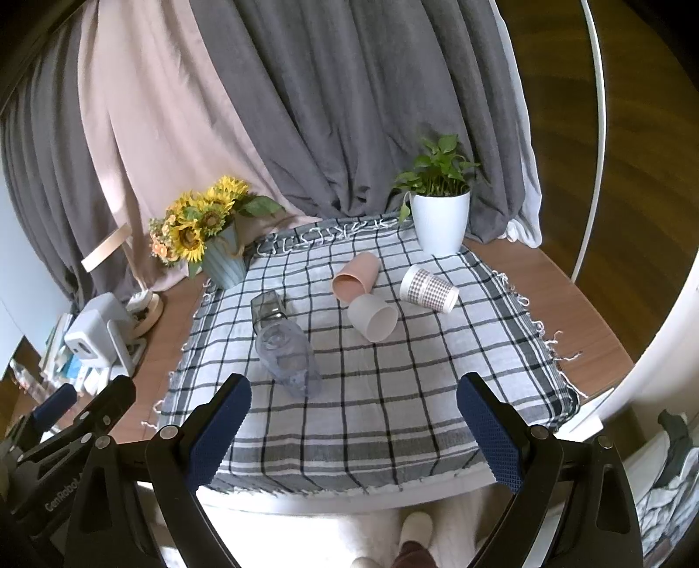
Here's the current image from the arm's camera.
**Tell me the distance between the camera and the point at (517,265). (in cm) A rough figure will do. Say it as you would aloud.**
Fifty-four centimetres.

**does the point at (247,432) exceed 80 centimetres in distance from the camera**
No.

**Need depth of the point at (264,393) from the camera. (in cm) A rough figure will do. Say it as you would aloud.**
Forty-one centimetres.

